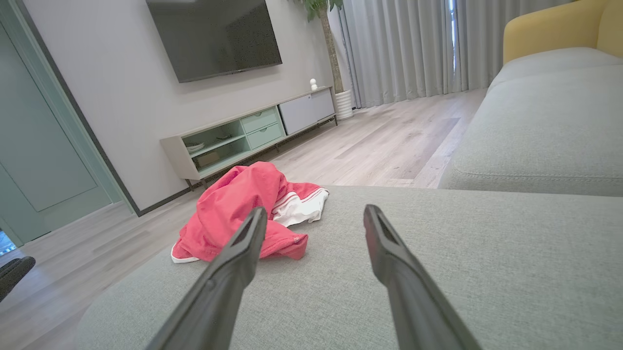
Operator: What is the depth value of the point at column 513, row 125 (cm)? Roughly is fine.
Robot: 57 centimetres
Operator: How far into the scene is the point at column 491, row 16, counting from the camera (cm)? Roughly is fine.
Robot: 249 centimetres
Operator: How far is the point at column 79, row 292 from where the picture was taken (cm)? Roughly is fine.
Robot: 114 centimetres
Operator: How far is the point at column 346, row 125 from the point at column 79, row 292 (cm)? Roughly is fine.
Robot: 277 centimetres
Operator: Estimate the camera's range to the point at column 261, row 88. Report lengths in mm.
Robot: 2618 millimetres
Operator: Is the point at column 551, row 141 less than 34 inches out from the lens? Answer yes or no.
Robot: yes
